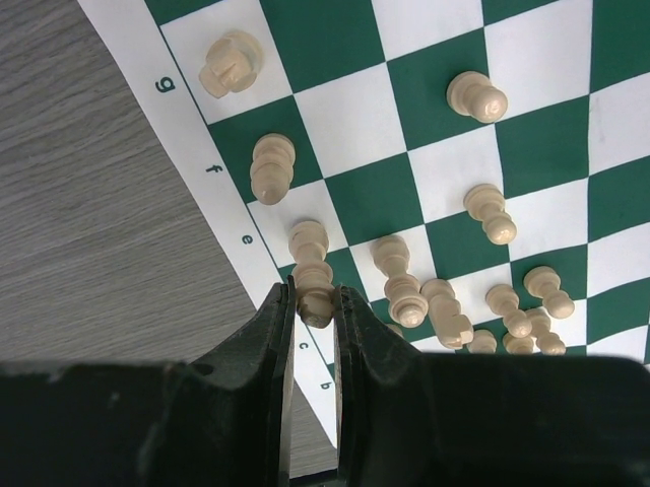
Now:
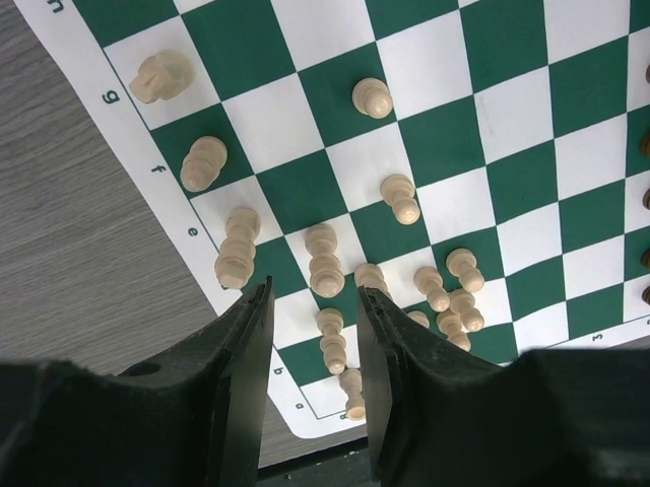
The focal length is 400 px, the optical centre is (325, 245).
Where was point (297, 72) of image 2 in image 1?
[385, 62]
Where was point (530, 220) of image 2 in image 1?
[626, 239]
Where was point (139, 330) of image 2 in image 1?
[180, 339]
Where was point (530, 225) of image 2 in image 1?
[625, 244]
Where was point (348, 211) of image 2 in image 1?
[424, 222]
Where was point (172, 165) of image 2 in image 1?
[229, 165]
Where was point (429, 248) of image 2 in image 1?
[507, 264]
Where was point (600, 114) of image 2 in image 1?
out of view
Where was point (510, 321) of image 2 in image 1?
[584, 343]
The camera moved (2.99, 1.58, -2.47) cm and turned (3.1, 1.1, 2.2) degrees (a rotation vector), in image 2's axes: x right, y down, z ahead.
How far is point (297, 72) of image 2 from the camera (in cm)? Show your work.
Same point in image 1: (385, 62)
Lens distortion: small
With the camera's turn undone = (385, 62) rotated by (-3.1, -1.1, -2.2) degrees = (369, 86)
Disparity in x = 369 - 297 = 72 px
Pixels from centre = 369 - 325 = 44 px
Depth = (focal length * move right - pixels from centre * move ahead) / disparity = (400 * 2.99 - 44 * (-2.47)) / 72 = (1196 - (-108.68)) / 72 = 1304.68 / 72 = 18.1 cm
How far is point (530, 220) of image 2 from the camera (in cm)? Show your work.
Same point in image 1: (626, 239)
Lens distortion: small
With the camera's turn undone = (626, 239) rotated by (-3.1, -1.1, -2.2) degrees = (614, 249)
Disparity in x = 614 - 530 = 84 px
Pixels from centre = 614 - 325 = 289 px
Depth = (focal length * move right - pixels from centre * move ahead) / disparity = (400 * 2.99 - 289 * (-2.47)) / 84 = (1196 - (-713.83)) / 84 = 1909.83 / 84 = 22.7 cm
